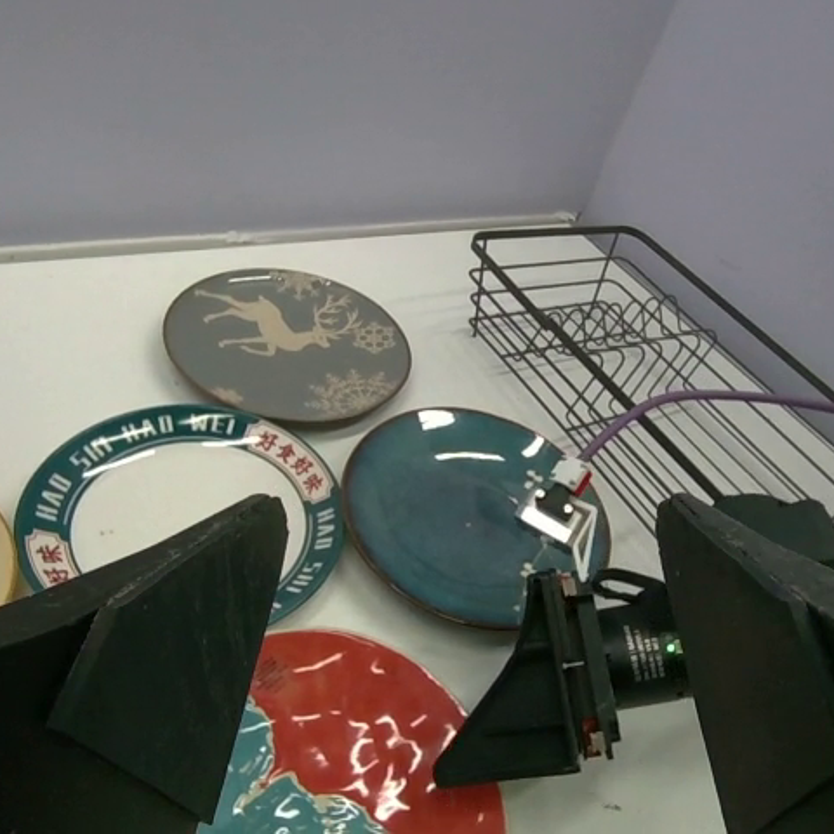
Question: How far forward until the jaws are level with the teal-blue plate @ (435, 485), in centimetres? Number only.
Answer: 22.7

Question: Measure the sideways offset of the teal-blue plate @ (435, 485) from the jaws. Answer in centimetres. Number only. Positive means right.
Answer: -4.3

